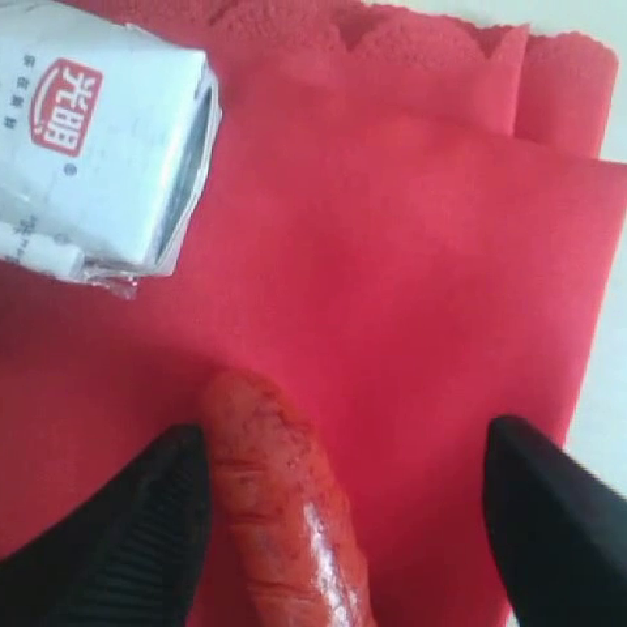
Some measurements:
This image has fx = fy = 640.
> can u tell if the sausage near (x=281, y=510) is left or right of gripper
left
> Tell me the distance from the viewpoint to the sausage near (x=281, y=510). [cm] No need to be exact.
14 centimeters
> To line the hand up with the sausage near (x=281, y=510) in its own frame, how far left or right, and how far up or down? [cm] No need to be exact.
1 centimeter to the left, 2 centimeters down
